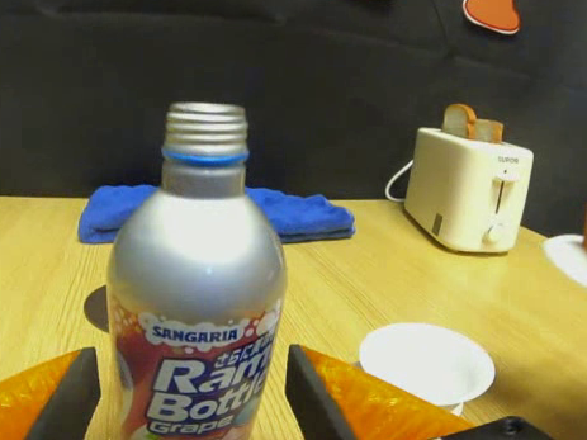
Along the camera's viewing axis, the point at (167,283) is 4.2 inches out.
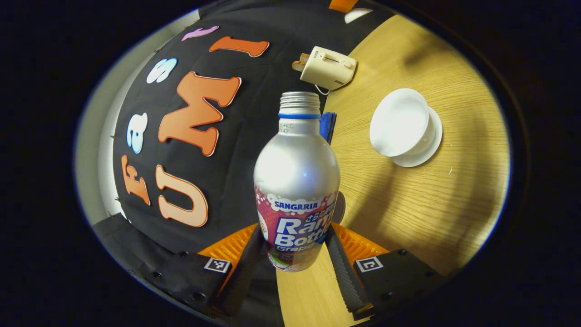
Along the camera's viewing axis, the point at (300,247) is 3.7 inches out.
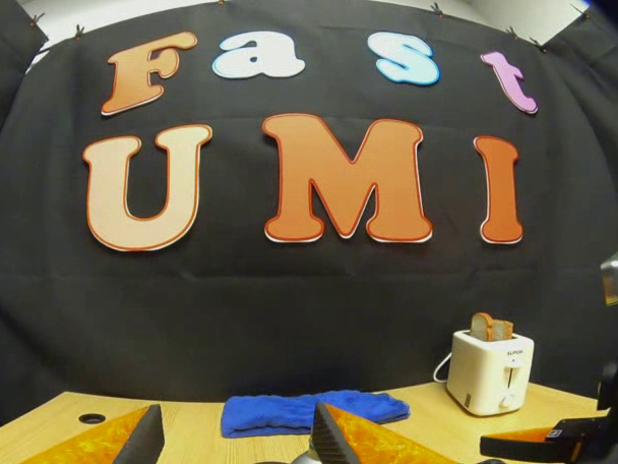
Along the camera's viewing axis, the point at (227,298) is 22.6 inches out.
